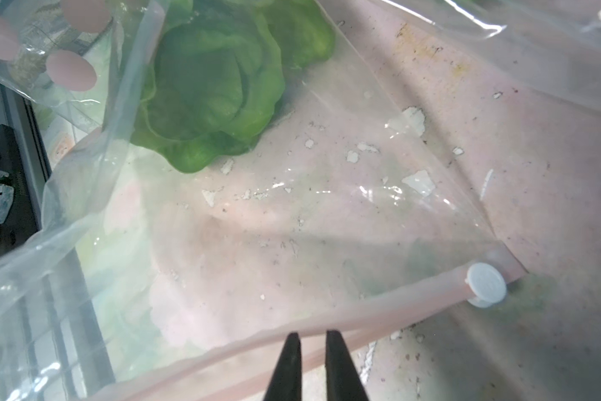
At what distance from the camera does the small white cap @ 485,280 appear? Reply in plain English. The z-distance from the camera to the small white cap @ 485,280 is 12.5 cm.
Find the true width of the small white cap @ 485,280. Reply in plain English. The breadth of the small white cap @ 485,280 is about 1.6 cm.
